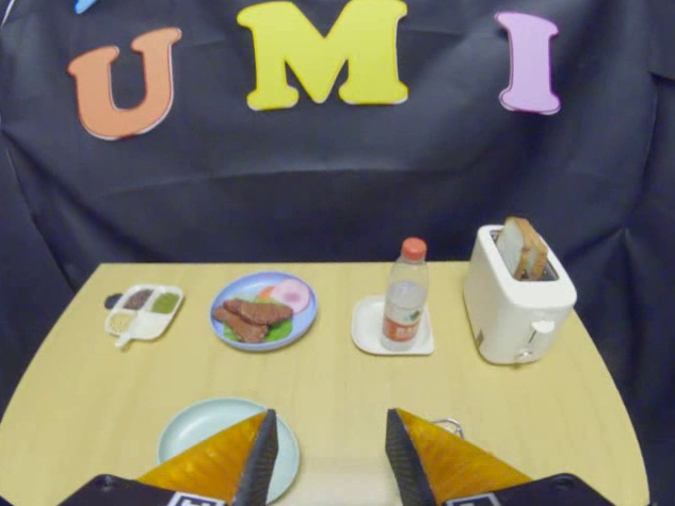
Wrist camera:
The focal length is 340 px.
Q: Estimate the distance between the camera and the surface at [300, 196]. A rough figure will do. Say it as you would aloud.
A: eighty centimetres
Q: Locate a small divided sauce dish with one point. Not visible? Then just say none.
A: [143, 312]
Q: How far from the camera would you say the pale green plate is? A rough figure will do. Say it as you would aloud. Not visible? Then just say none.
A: forty-two centimetres
